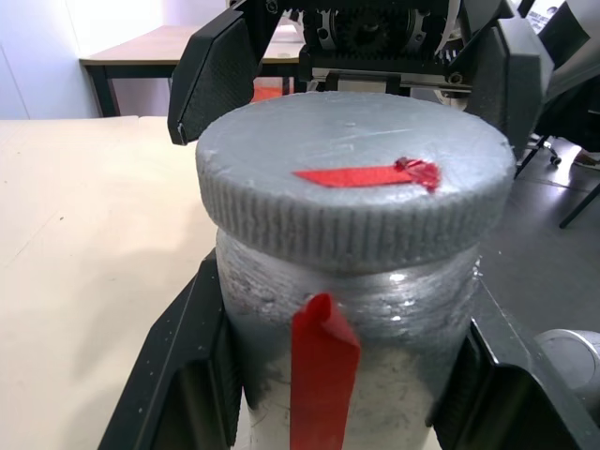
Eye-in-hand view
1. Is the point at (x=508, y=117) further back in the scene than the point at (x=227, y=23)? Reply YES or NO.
NO
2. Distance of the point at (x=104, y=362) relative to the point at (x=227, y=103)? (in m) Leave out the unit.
0.194
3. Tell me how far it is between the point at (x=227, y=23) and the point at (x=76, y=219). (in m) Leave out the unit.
0.333
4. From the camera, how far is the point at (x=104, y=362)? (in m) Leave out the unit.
0.229
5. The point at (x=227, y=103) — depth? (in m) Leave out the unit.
0.118
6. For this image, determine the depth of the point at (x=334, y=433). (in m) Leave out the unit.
0.063
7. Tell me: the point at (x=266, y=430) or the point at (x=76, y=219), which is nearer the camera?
point at (x=266, y=430)
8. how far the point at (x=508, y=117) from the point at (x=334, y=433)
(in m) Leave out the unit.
0.080
